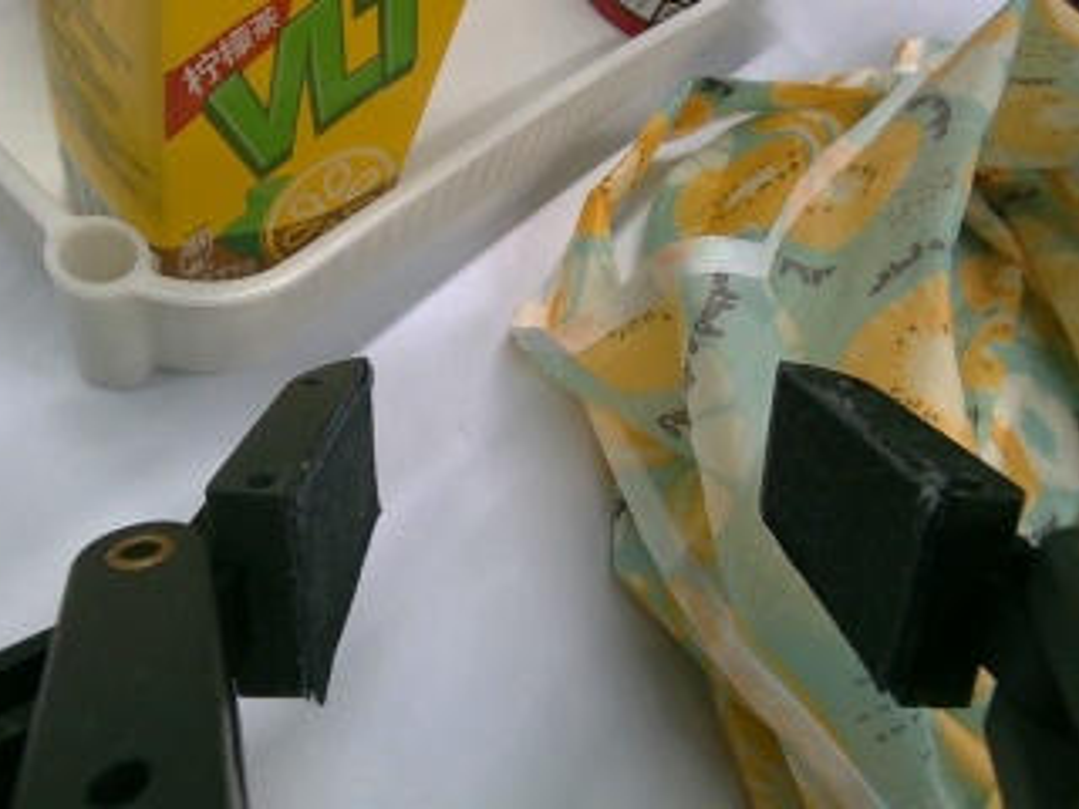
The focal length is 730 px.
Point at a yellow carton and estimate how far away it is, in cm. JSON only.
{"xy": [237, 106], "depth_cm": 12.5}
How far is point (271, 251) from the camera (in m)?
0.167
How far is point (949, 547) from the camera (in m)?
0.068
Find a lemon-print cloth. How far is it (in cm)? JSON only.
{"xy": [932, 227], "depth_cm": 15.5}
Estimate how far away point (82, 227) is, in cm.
12.7
